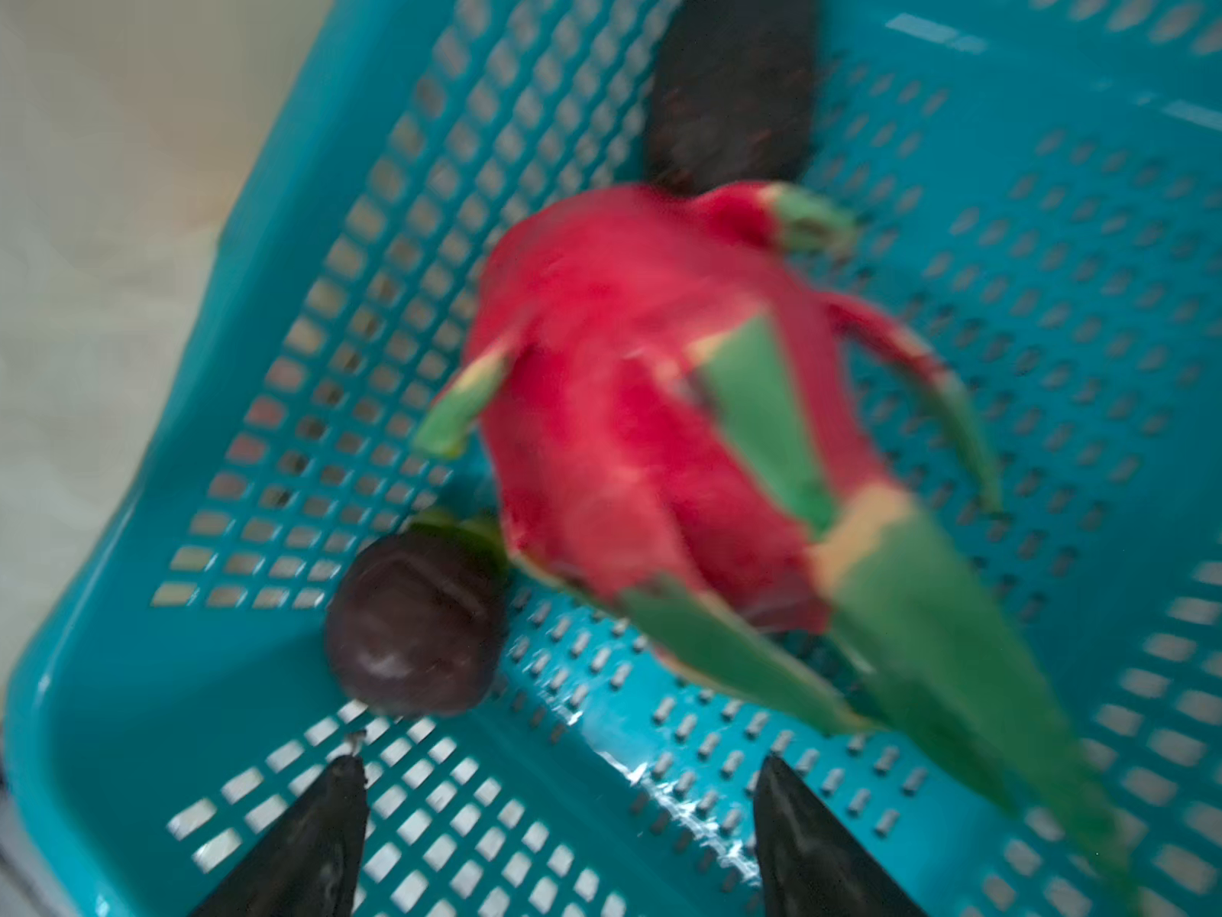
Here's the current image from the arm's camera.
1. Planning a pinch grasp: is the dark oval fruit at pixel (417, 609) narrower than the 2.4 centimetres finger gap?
No.
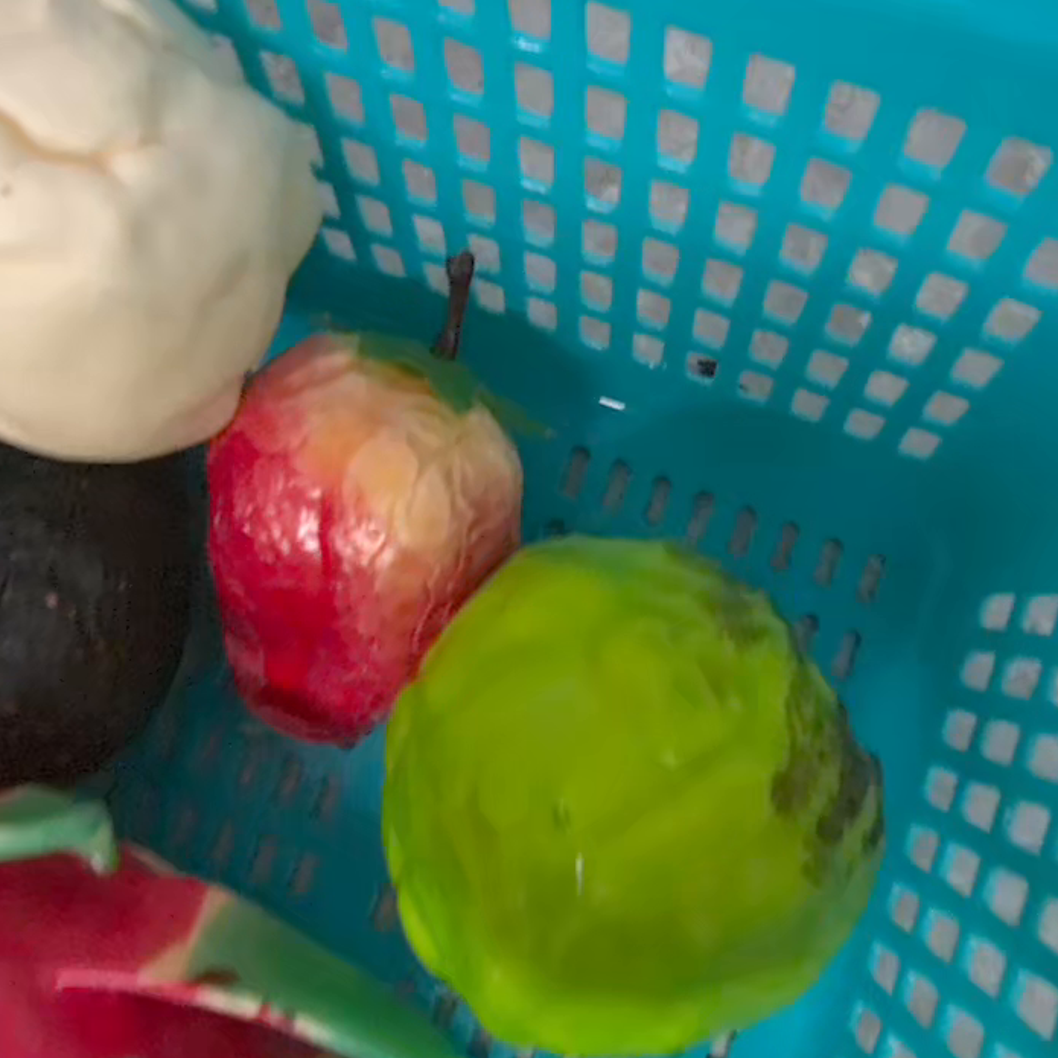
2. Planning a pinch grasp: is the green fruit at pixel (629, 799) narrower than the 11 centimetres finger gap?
Yes.
